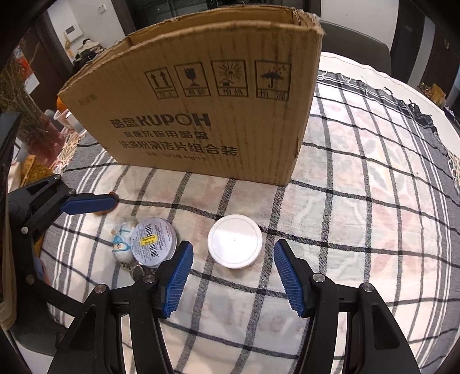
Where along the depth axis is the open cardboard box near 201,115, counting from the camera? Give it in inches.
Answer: Approximately 4.2 in.
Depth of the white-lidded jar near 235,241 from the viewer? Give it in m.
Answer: Approximately 0.122 m.
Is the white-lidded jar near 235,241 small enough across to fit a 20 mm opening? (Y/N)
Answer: N.
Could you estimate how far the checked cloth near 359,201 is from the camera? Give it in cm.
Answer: Approximately 15.9 cm.
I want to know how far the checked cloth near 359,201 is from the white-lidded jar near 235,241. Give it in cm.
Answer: Approximately 14.5 cm.
